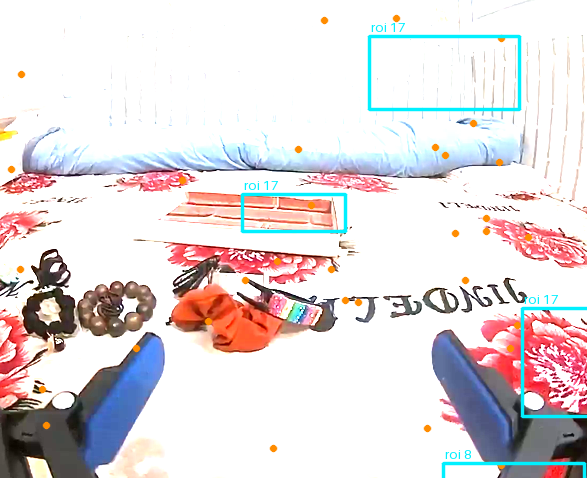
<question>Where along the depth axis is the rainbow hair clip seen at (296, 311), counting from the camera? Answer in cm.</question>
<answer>27.0</answer>
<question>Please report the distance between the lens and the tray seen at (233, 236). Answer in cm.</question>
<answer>46.8</answer>
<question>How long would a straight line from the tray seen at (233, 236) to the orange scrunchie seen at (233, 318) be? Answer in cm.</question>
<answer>22.4</answer>
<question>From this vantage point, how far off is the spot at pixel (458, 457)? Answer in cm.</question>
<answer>15.3</answer>
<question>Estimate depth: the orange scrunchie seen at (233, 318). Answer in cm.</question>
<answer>25.8</answer>
